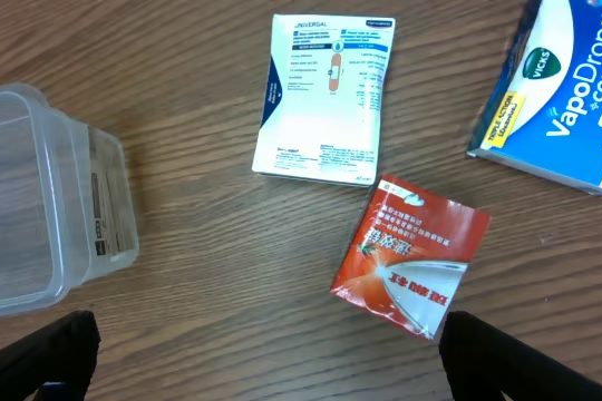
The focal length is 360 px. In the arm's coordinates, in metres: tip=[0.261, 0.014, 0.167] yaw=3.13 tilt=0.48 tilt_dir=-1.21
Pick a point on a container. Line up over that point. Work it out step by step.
Container: at (23, 228)
Spot straight below the gripper: (309, 249)
Offset right in the image ≈ -0.259 m
Offset up in the image ≈ 0.010 m
Image right, in the arm's axes = (cos(yaw), sin(yaw)) = (cos(3.13), sin(3.13)) = (-1.000, 0.012)
Image up, in the arm's axes = (-sin(yaw), cos(yaw)) = (-0.012, -1.000)
Move = offset right * image right + offset up * image up = -0.259 * (-1.000, 0.012) + 0.010 * (-0.012, -1.000) = (0.259, -0.013) m
New position = tip + move = (0.261, 0.014) + (0.259, -0.013) = (0.520, 0.001) m
Length of the move = sqrt(0.259^2 + (-0.013)^2) = 0.259 m
Lined up before moving (within 0.02 m)? 0.259 >= 0.02, so no
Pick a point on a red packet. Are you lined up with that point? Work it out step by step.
Red packet: at (419, 232)
Spot straight below the gripper: (309, 249)
Offset right in the image ≈ 0.072 m
Offset up in the image ≈ 0.016 m
Image right, in the arm's axes = (cos(yaw), sin(yaw)) = (cos(3.13), sin(3.13)) = (-1.000, 0.012)
Image up, in the arm's axes = (-sin(yaw), cos(yaw)) = (-0.012, -1.000)
Move = offset right * image right + offset up * image up = 0.072 * (-1.000, 0.012) + 0.016 * (-0.012, -1.000) = (-0.072, -0.015) m
New position = tip + move = (0.261, 0.014) + (-0.072, -0.015) = (0.189, -0.001) m
Length of the move = sqrt((-0.072)^2 + (-0.015)^2) = 0.074 m
Lined up (within 0.02 m)? 0.074 >= 0.02, so no
